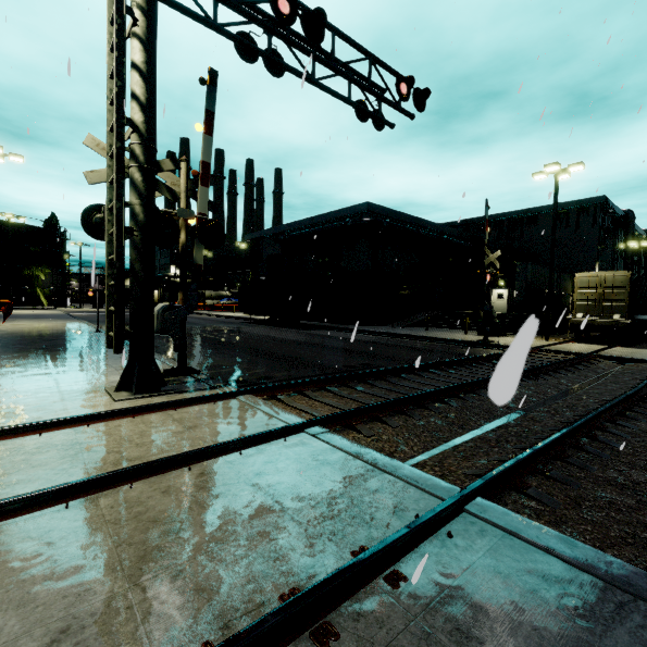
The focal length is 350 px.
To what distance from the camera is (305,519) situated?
2956 mm

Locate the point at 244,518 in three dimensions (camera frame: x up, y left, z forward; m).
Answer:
(-1.64, 0.67, 2.94)

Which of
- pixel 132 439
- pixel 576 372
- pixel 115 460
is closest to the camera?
pixel 115 460

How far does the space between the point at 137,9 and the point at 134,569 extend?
8.39 m

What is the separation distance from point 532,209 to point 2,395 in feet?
183

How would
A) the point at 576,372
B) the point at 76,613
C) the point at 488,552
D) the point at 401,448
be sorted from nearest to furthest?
the point at 76,613 → the point at 488,552 → the point at 401,448 → the point at 576,372

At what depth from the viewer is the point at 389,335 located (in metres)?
23.4

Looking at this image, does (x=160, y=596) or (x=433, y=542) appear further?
(x=433, y=542)

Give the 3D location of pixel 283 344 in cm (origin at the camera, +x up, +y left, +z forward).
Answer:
(-103, 203, 1741)

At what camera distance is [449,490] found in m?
3.46

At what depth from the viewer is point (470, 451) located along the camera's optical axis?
4.92 m

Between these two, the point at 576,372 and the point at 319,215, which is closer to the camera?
the point at 576,372

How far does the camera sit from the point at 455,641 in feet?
6.35

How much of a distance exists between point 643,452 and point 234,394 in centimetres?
638

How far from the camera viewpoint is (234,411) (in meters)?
5.73

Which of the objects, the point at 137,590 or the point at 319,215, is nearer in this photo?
the point at 137,590

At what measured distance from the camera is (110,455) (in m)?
4.00

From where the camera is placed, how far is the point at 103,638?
1.86 meters

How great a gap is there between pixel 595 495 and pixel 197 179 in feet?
30.8

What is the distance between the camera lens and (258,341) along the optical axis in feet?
59.0

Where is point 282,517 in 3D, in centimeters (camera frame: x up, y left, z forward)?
(-165, 35, 297)

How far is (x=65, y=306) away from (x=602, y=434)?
72248 millimetres

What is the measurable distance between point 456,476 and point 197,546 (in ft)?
9.44
